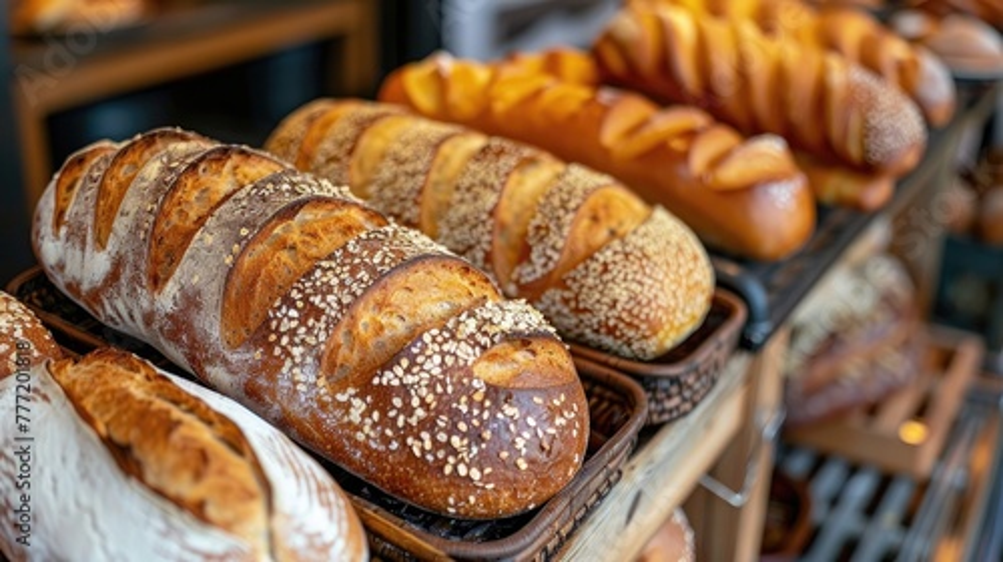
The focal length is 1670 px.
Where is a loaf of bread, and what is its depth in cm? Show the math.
Position in the image: (319, 318)
Edge pixels: (55, 177), (580, 462)
Apparent size = √((580 − 55)² + (462 − 177)²) = 597 px
True size ≈ 27.0 cm
Distance from the camera = focal length × true size ÷ apparent size = 1670 × 27.0 ÷ 597 = 75.5 cm
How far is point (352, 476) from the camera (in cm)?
75.7
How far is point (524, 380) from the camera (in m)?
0.741
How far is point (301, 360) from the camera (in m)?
0.743
